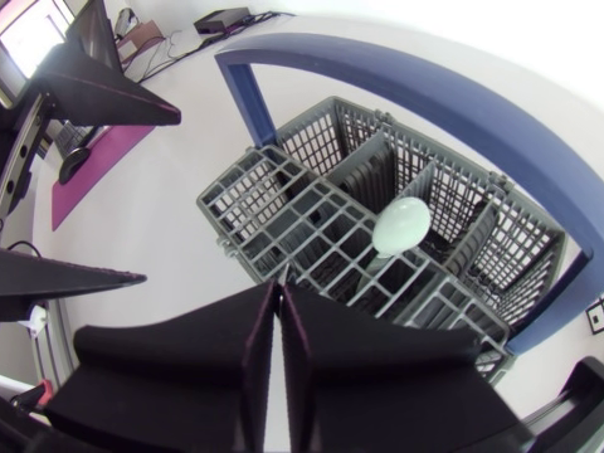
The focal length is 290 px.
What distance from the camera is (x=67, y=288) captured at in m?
0.075

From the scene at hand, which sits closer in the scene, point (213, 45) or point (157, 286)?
point (157, 286)

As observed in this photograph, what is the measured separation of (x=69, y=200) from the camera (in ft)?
1.646

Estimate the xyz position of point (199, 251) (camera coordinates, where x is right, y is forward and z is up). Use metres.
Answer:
(-0.125, 0.333, -0.031)

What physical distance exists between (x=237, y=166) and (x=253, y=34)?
0.718 meters

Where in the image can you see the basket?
[257, 189]

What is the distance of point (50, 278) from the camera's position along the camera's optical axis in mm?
72

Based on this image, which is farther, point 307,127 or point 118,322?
point 118,322

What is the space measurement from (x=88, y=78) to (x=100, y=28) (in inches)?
33.14

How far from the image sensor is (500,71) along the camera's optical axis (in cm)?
37.4

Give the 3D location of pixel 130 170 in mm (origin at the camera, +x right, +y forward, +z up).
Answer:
(-334, 479, 107)

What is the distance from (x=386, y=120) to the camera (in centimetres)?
20.2

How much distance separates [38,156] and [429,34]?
2.981 metres

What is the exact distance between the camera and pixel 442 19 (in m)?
0.432

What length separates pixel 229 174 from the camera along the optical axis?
8.17 inches

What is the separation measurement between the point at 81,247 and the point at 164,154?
0.778 feet

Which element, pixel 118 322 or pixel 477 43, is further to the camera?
pixel 477 43

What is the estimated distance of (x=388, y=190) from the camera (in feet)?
0.774
